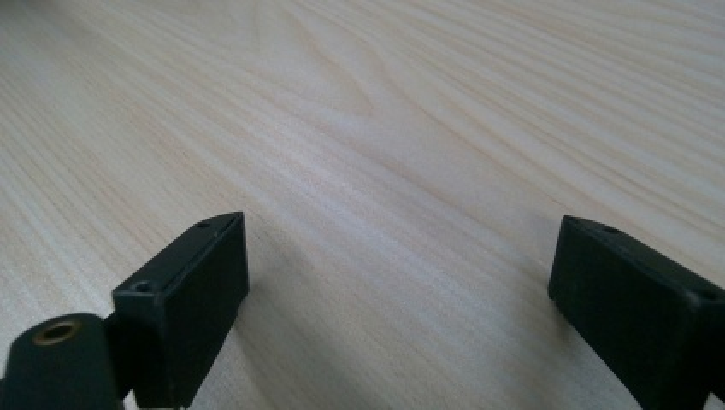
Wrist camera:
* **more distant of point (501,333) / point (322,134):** point (322,134)
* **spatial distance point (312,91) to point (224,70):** 3.6 cm
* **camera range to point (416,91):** 13.7 cm
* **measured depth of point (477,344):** 9.5 cm
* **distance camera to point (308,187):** 11.8 cm
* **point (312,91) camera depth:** 13.7 cm
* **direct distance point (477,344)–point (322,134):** 8.1 cm
